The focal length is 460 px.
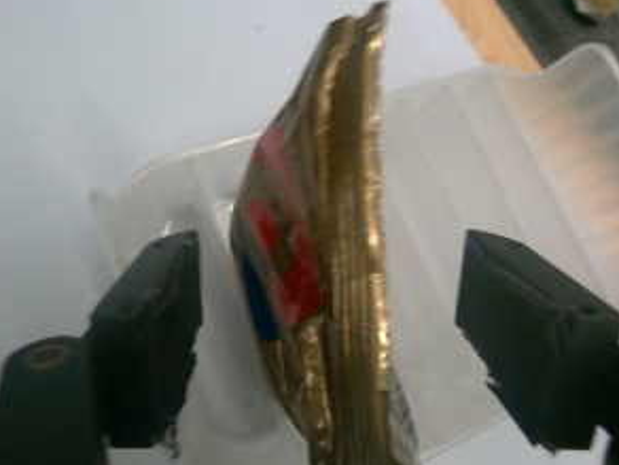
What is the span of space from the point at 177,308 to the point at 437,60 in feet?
0.934

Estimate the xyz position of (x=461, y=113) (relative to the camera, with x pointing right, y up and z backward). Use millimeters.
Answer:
(90, 70, -278)

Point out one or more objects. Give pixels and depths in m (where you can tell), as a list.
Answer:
- gold foil packet (325, 262): 0.071 m
- clear plastic container (588, 162)

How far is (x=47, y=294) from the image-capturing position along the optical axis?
225 millimetres

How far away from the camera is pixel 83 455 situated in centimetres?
4.8

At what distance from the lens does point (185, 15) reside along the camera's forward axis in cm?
28.0

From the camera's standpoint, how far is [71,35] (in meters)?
0.262

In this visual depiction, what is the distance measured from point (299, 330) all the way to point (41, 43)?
263 mm

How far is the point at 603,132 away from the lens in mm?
227

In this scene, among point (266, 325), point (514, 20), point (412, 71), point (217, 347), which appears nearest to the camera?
point (266, 325)

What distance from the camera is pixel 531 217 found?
0.269m

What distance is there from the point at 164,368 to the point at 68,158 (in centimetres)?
21.2

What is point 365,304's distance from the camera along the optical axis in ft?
0.209

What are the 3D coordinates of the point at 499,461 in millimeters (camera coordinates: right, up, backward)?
(106, -129, -260)

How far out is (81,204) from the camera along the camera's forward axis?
0.239m

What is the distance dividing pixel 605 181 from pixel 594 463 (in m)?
0.165

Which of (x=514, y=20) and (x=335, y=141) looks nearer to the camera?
(x=335, y=141)

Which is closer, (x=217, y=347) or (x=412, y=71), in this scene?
(x=217, y=347)
